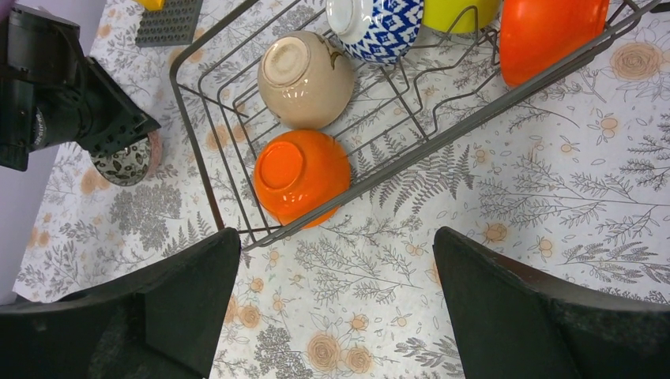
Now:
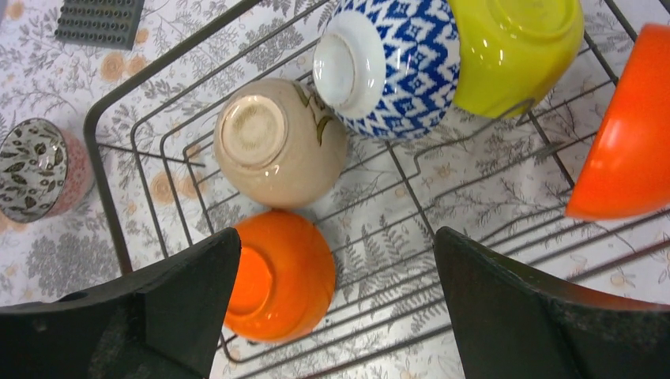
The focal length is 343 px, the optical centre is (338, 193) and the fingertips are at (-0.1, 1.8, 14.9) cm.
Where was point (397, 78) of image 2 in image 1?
[380, 2]
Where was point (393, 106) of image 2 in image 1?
[380, 23]
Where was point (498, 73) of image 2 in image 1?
out of view
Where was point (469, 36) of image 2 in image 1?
out of view
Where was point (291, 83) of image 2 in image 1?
[311, 32]
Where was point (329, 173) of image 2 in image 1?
[341, 94]
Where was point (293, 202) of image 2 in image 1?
[315, 117]
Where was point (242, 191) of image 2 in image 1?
[278, 112]
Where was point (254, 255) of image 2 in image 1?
[288, 146]
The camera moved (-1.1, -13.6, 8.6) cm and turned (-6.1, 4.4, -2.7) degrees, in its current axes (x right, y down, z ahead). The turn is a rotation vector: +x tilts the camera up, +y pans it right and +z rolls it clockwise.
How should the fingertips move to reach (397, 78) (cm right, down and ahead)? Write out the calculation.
Same point in image 1: (380, 2)
Lens distortion: small
Without the rotation = (380, 2) rotated by (6.1, -4.4, 2.7) degrees = (366, -46)
Disparity in y = -46 - 78 = -124 px
Pixels from centre = -46 - 193 = -239 px
Depth = (focal length · move down - pixels from centre · move ahead) / disparity = (343 · (-13.6) - (-239) · 8.6) / (-124) = (-4664.8 - (-2055.4)) / (-124) = -2609.4 / (-124) = 21.0 cm
Right of the camera = (x - centre x) · depth / focal length = (397 - 338) · 21.0 / 343 = 3.6 cm
Down from the camera = (y - centre y) · depth / focal length = (78 - 193) · 21.0 / 343 = -7.0 cm
From the fingertips = (right, down, depth) - fingertips = (3.6, -7.0, 21.0) - (-0.1, 1.8, 14.9) = (3.7, -8.8, 6.1) cm
Between the fingers? no
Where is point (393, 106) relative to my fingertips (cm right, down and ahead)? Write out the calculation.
Same point in image 1: (380, 23)
Lens distortion: small
Without the rotation = (380, 23) rotated by (6.1, -4.4, 2.7) degrees = (364, -22)
Disparity in y = -22 - 106 = -128 px
Pixels from centre = -22 - 193 = -215 px
Depth = (focal length · move down - pixels from centre · move ahead) / disparity = (343 · (-13.6) - (-215) · 8.6) / (-128) = (-4664.8 - (-1849)) / (-128) = -2815.8 / (-128) = 22.0 cm
Right of the camera = (x - centre x) · depth / focal length = (393 - 338) · 22.0 / 343 = 3.5 cm
Down from the camera = (y - centre y) · depth / focal length = (106 - 193) · 22.0 / 343 = -5.6 cm
From the fingertips = (right, down, depth) - fingertips = (3.5, -5.6, 22.0) - (-0.1, 1.8, 14.9) = (3.6, -7.4, 7.1) cm
Between the fingers? no
